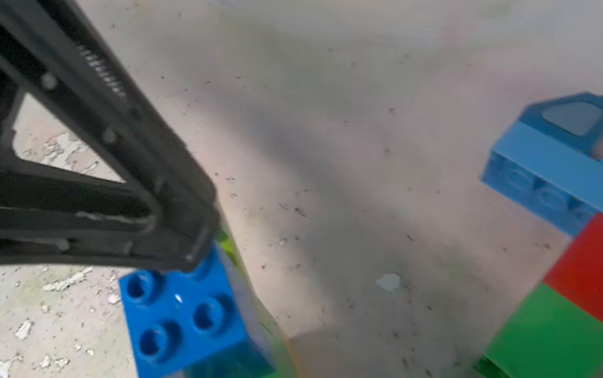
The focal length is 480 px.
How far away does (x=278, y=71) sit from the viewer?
0.339m

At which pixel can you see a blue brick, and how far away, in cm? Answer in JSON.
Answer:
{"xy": [180, 315], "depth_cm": 12.1}

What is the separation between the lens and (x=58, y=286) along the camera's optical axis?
0.288m

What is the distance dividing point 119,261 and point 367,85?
249mm

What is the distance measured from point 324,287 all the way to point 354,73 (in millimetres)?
136

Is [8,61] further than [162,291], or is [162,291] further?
[162,291]

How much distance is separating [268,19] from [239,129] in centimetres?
9.1

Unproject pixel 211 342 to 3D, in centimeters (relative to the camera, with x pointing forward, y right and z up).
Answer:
(11.9, -2.3, -3.6)

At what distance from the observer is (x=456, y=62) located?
1.054 feet

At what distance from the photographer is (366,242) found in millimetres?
277

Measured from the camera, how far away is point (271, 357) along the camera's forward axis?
0.138 meters

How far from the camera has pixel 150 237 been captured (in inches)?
3.99

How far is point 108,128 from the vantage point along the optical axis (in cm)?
9.3

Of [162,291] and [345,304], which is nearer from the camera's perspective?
[162,291]

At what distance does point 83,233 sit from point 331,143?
0.223 m

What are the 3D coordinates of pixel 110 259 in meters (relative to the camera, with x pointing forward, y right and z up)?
(0.100, -0.042, -0.015)

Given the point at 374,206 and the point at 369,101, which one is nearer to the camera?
the point at 374,206

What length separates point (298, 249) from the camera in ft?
0.920
